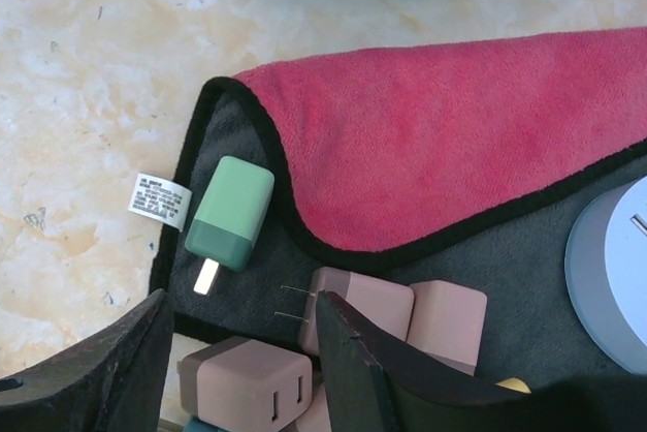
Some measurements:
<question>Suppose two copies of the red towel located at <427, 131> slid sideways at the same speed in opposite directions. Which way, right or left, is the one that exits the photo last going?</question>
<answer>left</answer>
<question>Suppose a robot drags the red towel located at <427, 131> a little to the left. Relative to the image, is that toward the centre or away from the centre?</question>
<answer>toward the centre</answer>
